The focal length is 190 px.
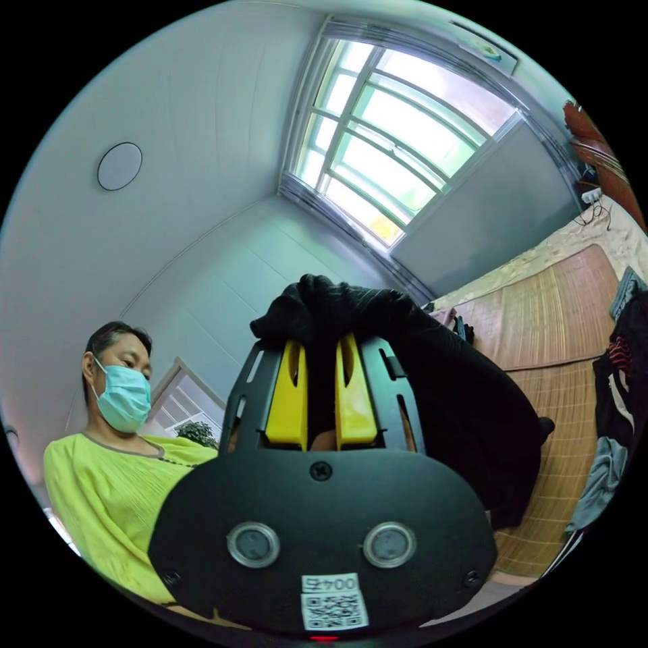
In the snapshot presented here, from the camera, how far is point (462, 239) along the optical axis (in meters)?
1.432

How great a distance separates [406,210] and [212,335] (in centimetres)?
247.5

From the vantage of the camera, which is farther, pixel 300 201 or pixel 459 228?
pixel 300 201

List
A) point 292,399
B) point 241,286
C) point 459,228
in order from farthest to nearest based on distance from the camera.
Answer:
point 241,286, point 459,228, point 292,399

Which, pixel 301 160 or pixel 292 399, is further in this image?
pixel 301 160

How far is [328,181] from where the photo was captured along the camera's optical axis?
78.73 inches

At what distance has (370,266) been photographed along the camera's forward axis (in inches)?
93.73

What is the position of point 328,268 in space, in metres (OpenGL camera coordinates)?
(0.052, 0.724, -2.213)

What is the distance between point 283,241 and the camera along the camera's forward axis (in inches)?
85.52

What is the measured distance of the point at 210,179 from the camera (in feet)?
4.472

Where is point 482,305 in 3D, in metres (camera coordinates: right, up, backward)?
(0.952, 0.140, -0.887)

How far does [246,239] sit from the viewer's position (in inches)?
81.28

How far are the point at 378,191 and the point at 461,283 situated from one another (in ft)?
4.633

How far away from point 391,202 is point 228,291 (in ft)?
6.828

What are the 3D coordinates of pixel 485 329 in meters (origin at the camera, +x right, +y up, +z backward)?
(0.839, -0.001, -0.766)

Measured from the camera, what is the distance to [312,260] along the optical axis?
219.1 centimetres

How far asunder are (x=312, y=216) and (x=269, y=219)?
1.949ft

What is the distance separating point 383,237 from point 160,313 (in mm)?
2858

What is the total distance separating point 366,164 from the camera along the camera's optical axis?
157.9cm

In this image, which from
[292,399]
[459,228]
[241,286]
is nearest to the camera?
[292,399]

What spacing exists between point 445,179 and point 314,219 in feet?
5.691

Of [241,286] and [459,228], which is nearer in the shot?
[459,228]

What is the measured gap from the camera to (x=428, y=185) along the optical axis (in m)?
1.296
